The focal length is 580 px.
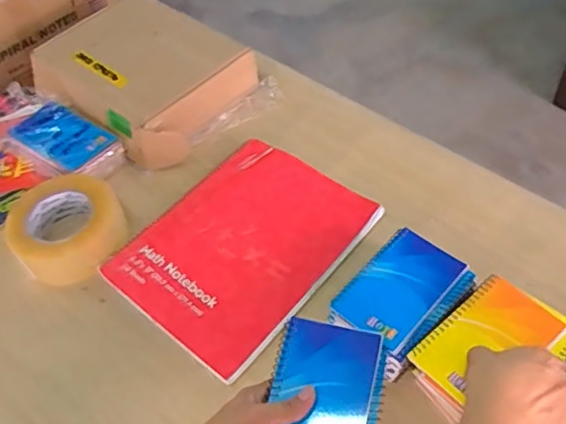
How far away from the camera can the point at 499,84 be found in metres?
2.349

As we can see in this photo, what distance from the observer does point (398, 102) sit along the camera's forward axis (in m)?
2.473

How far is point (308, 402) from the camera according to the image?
46.5 centimetres

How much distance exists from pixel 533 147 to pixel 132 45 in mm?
1586

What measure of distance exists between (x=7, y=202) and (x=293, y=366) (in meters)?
0.507

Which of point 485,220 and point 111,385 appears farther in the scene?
point 485,220

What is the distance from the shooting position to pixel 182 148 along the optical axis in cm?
78.1

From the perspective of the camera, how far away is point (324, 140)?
0.824 m

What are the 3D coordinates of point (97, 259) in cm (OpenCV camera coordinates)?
(-22.4, 5.8, 70.8)

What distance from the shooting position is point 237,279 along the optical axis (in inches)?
26.30

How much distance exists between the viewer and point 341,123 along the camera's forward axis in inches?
32.76

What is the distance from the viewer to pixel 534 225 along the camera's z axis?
0.680m

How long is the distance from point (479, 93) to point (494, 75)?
9.0 cm

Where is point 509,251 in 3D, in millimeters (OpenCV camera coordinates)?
(264, 46, 682)

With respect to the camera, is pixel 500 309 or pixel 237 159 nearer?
pixel 500 309

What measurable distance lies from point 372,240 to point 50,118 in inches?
19.14

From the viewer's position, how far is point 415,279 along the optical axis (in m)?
0.608

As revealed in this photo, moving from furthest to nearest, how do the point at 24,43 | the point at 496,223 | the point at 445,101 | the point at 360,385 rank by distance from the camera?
1. the point at 445,101
2. the point at 24,43
3. the point at 496,223
4. the point at 360,385

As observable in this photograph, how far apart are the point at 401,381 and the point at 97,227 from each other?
39.4 cm

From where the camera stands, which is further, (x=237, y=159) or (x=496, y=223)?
(x=237, y=159)

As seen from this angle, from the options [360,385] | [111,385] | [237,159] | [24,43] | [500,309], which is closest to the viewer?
[360,385]

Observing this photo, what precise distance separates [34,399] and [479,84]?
2.171 metres

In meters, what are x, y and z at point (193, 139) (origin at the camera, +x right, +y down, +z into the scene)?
(-0.127, -0.103, 0.830)
